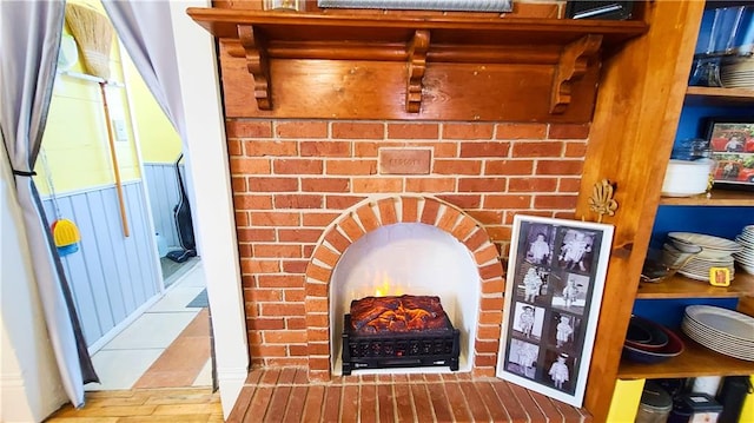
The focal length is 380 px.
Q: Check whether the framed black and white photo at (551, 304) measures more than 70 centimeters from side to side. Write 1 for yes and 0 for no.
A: 0
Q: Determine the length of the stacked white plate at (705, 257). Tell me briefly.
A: Best guess, 26 centimeters.
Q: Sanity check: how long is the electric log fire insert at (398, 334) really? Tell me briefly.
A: 50 centimeters.
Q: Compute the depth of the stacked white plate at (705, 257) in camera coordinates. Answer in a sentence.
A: The camera is 144 centimeters from the stacked white plate at (705, 257).
